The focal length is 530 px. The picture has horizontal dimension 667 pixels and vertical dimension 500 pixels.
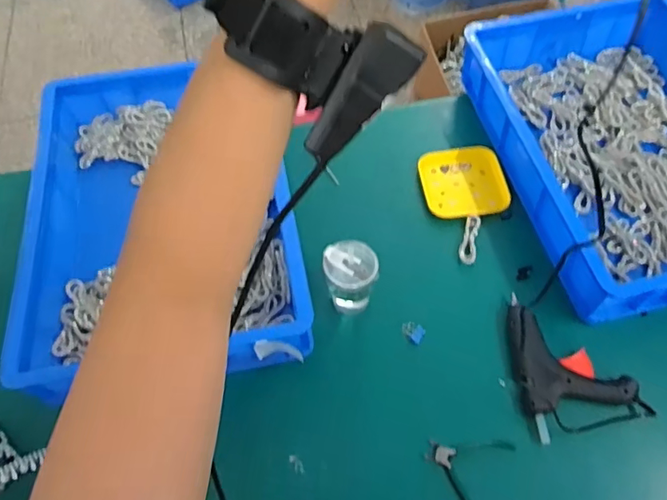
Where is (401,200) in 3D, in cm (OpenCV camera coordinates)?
(11.6, -8.4, 90.8)

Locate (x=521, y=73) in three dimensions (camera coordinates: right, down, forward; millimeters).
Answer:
(354, -334, 1001)

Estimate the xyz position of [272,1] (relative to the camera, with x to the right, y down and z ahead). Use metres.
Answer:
(-0.025, -0.100, 0.214)

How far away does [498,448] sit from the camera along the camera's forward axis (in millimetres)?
690

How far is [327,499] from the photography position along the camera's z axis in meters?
0.691

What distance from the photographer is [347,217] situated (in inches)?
35.55

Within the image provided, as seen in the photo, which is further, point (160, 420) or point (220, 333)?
point (220, 333)

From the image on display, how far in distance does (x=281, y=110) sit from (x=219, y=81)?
35mm

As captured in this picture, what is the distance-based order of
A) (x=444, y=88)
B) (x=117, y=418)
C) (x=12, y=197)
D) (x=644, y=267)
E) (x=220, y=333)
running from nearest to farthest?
(x=117, y=418)
(x=220, y=333)
(x=644, y=267)
(x=12, y=197)
(x=444, y=88)

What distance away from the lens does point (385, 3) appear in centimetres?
205.2

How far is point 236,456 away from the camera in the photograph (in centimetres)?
71.1

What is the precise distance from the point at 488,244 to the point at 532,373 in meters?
0.215

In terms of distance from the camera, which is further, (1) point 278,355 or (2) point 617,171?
(2) point 617,171

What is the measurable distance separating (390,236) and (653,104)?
1.635ft

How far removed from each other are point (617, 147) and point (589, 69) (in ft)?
0.609

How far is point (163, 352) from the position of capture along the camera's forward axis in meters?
0.242

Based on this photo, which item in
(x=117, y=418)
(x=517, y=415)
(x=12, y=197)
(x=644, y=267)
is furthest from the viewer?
(x=12, y=197)

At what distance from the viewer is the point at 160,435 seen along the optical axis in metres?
0.234

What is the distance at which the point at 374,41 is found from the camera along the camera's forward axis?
0.778 ft

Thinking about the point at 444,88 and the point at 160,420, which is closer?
the point at 160,420

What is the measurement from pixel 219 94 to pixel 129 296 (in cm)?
10.0

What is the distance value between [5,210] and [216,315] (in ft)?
2.827

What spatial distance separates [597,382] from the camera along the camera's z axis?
0.719 metres
